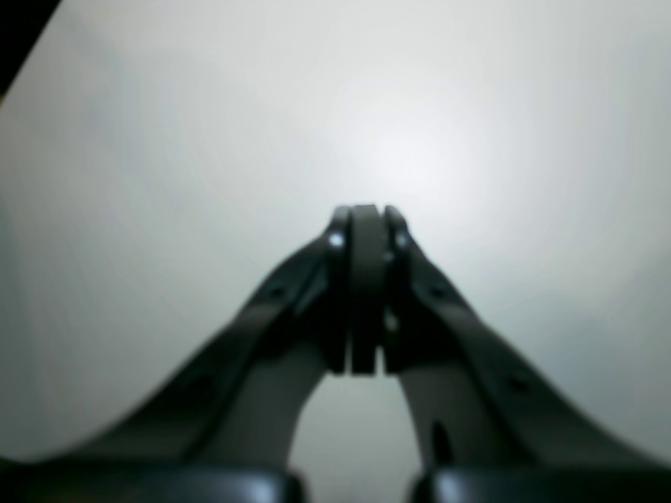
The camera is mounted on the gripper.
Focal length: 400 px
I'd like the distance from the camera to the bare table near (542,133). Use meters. Its depth is about 0.236 meters.
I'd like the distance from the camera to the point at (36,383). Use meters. Its depth is about 0.247 meters.
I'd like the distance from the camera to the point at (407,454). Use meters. Its depth is about 0.186 meters.
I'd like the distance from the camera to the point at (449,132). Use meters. Its depth is about 0.251 meters.
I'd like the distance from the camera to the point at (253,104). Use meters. Its depth is about 0.297 meters.
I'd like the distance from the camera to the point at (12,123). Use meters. Its depth is about 0.349 meters.
